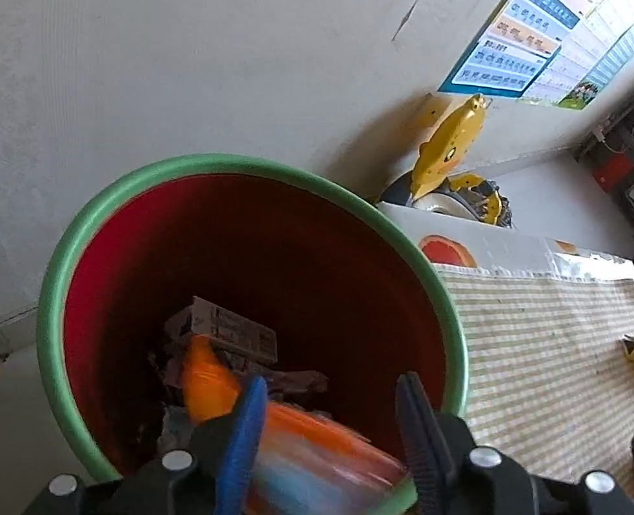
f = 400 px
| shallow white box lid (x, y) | no shallow white box lid visible |
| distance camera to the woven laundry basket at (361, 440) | no woven laundry basket visible |
| bin position in the image | (92, 266) |
